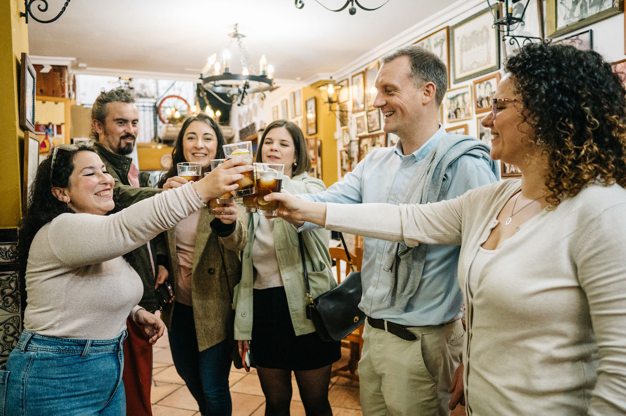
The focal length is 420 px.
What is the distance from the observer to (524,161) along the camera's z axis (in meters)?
1.18

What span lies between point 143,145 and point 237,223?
10757mm

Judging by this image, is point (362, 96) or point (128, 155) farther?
point (362, 96)

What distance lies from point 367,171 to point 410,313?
66 cm

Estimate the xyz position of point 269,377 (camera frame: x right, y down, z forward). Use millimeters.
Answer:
(-203, 800, 1990)

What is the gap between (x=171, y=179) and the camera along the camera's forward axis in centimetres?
172

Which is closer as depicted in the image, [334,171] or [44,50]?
[44,50]

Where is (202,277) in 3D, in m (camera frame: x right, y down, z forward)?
(-0.53, 0.33, 2.02)

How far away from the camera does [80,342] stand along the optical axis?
1.48m

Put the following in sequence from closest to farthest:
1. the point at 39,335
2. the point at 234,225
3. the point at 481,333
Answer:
1. the point at 481,333
2. the point at 39,335
3. the point at 234,225

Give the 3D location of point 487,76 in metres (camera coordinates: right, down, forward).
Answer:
(1.65, -1.24, 4.00)

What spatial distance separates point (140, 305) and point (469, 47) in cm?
384

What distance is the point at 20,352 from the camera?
1.43 metres

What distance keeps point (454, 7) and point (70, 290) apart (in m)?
4.31

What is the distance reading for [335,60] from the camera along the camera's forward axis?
6273 mm

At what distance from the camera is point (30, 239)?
5.00 ft

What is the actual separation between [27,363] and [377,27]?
4.66 m

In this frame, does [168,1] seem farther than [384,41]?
No

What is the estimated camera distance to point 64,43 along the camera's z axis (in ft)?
17.2

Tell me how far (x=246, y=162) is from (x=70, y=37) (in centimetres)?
477

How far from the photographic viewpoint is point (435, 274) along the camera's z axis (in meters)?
1.54

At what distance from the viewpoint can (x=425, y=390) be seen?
59.4 inches

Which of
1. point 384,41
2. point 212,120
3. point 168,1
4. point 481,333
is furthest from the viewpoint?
point 384,41
